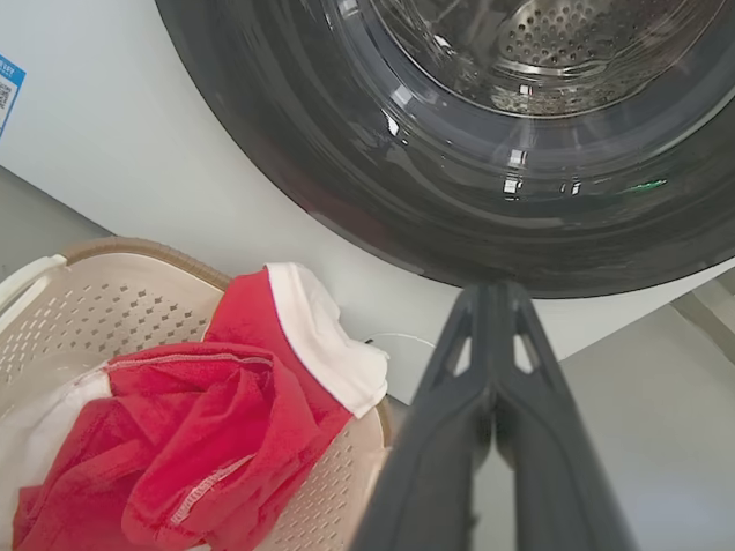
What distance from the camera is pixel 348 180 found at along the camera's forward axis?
1.288ft

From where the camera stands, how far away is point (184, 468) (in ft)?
1.12

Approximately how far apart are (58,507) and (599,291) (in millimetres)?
359

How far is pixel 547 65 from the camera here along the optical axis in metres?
0.36

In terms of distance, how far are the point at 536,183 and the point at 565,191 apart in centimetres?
2.1

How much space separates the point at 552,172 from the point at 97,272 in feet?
1.03

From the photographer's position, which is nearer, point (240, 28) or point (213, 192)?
point (240, 28)

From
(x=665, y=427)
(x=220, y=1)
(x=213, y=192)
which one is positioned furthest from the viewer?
(x=665, y=427)

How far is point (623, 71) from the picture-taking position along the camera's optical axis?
1.109 ft

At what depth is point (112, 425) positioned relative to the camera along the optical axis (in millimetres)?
370

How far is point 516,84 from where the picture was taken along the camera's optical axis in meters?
0.37

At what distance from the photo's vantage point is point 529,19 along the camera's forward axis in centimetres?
34.0

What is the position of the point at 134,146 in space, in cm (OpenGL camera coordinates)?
(-17.4, 10.1, -46.2)

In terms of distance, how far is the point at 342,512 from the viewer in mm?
437

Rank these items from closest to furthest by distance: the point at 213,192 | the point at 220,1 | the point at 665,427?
1. the point at 220,1
2. the point at 213,192
3. the point at 665,427

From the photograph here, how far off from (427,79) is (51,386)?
0.32 metres

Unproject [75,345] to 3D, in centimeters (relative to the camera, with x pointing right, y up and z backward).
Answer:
(-19.4, -4.5, -43.4)

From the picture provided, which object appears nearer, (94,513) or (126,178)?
(94,513)

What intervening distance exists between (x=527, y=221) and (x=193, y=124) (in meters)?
0.25

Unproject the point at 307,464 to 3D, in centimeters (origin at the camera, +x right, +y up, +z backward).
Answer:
(-4.0, -13.7, -45.0)

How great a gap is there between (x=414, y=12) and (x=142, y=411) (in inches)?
11.53

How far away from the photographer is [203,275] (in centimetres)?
44.7
